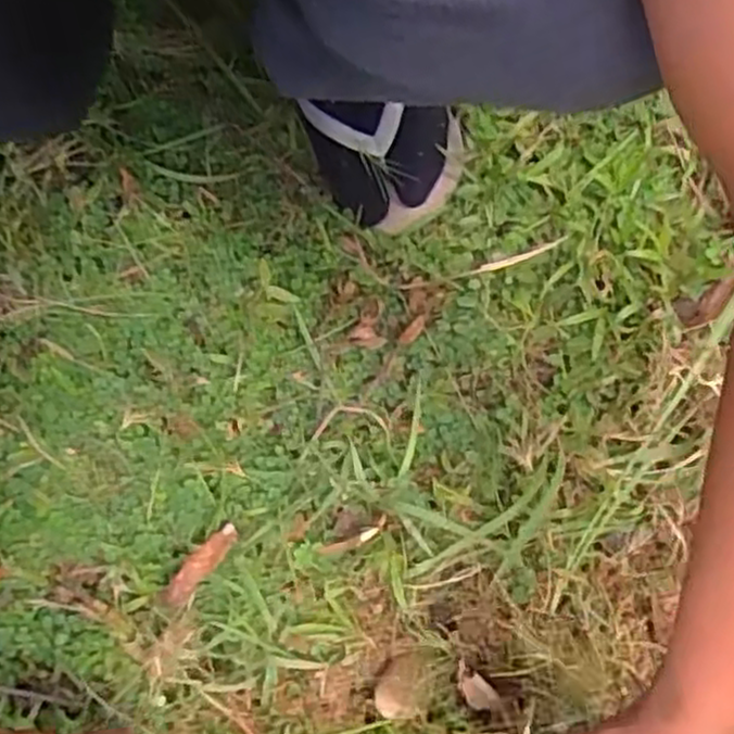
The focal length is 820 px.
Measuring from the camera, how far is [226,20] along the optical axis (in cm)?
60.1

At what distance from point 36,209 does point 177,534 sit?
24.0 cm

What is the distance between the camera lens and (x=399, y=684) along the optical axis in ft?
1.596

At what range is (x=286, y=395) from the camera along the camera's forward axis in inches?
21.43

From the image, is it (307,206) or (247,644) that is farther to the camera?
(307,206)

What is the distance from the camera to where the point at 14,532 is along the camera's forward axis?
52.0 centimetres

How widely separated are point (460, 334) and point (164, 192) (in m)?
0.228

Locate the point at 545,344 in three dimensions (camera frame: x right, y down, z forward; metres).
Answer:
(0.122, -0.015, 0.560)

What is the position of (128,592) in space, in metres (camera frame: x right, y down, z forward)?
(-0.151, 0.143, 0.519)

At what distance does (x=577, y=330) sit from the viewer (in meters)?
0.551

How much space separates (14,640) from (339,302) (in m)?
0.295

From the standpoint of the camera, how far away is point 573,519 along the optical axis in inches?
20.70

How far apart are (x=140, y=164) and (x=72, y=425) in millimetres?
187

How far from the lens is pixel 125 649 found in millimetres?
515

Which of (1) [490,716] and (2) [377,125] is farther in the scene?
(2) [377,125]

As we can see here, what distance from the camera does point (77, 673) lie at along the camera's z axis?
50.8 cm

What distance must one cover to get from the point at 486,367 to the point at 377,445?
0.308ft

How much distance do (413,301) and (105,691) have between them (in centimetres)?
31.6

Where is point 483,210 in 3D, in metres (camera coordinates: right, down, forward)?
(0.082, -0.110, 0.572)

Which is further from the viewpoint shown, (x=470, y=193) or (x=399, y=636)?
(x=470, y=193)

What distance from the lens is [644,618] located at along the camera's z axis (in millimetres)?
484
